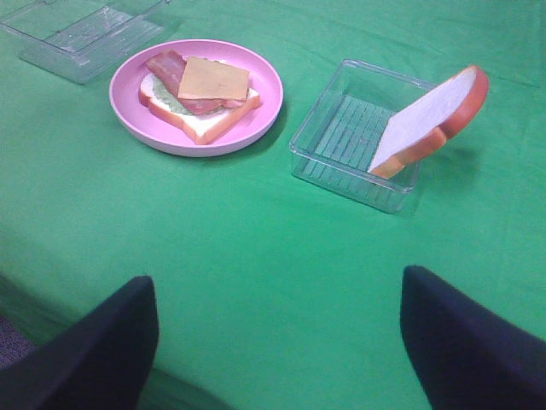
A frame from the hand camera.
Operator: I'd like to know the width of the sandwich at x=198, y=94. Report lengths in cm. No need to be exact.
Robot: 13
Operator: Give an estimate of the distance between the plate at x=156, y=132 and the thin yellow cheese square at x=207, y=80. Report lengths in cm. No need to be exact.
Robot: 9
